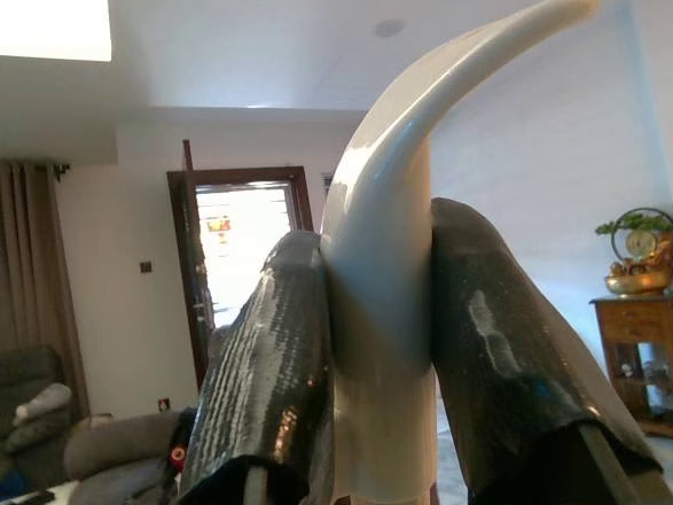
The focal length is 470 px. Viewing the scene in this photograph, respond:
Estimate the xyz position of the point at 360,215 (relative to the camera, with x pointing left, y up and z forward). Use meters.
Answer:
(-0.004, 0.006, 0.074)

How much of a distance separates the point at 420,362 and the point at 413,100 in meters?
0.046

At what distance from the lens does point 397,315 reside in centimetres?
7.9

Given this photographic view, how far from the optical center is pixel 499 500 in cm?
8.9

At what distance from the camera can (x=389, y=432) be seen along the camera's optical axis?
9.0 cm

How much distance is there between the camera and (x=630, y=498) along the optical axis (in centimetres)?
7.7

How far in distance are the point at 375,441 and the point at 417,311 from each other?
0.099 feet

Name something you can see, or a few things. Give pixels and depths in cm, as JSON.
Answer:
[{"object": "handle", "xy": [383, 269], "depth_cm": 7.6}]

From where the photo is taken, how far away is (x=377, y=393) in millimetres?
86

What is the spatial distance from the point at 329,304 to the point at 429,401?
2.9 centimetres

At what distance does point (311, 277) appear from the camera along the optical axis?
0.073 meters

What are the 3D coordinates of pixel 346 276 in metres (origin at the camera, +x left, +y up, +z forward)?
(-0.002, -0.004, 0.078)

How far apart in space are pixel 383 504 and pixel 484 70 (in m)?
0.086

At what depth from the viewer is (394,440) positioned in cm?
9.1

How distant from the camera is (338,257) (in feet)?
0.257
